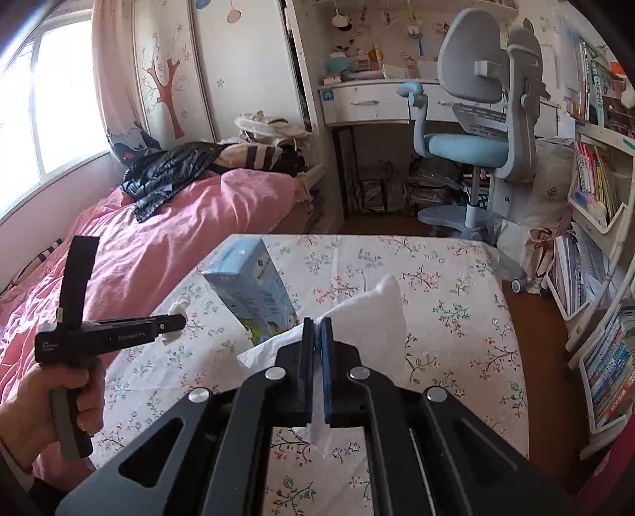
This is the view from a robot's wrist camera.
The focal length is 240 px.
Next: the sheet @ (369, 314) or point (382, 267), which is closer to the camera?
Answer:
sheet @ (369, 314)
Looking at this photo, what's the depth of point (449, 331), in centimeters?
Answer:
23
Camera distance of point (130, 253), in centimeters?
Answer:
42
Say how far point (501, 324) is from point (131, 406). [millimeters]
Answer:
445
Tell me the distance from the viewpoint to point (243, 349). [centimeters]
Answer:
26
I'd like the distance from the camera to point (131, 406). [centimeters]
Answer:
19
